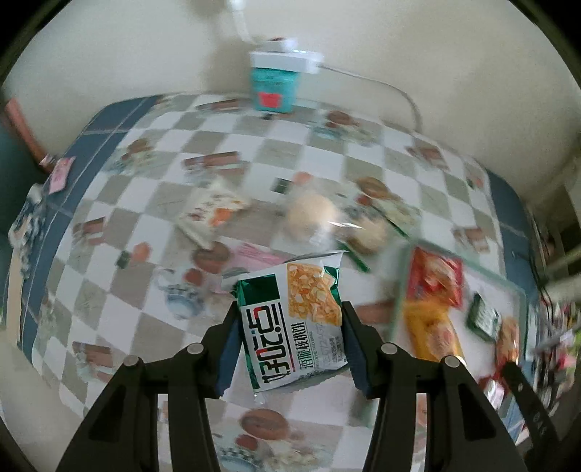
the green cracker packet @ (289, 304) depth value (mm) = 101
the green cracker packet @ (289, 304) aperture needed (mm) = 48
